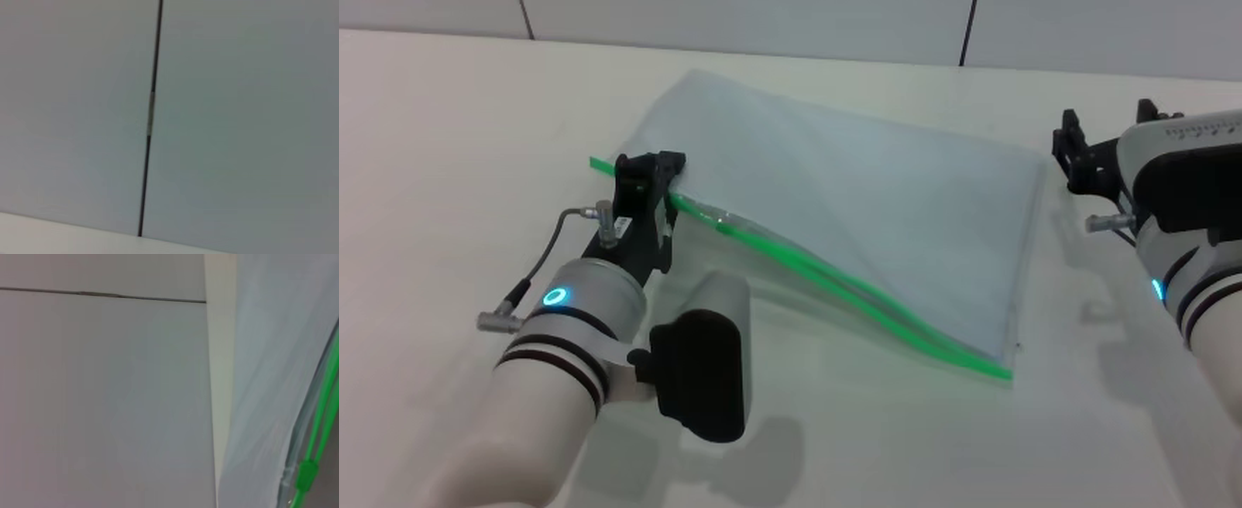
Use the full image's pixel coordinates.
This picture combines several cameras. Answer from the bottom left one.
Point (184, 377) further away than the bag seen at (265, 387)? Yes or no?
yes
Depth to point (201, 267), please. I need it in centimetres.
about 41.6 cm
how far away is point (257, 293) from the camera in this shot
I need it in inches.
about 11.7 in
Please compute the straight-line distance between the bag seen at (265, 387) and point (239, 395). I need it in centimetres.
about 4.8 cm
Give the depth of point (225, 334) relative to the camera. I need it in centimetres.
about 35.9 cm
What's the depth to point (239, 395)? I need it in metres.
about 0.325 m
